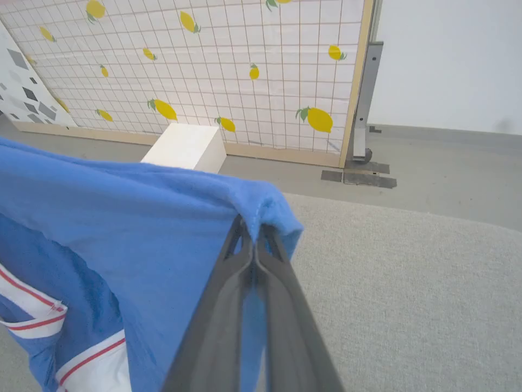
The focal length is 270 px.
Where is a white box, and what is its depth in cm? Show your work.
Pixel: (186, 147)
Edges: (156, 141), (225, 151)
Apparent size = sqrt((225 - 156)**2 + (151 - 141)**2) = 70 px
Real size ~ 27.4 cm
Depth = focal length * real size / apparent size = 270 * 27.4 / 70 = 105.7 cm
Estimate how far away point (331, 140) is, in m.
0.921
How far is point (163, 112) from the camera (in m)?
1.082
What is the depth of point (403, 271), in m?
0.369
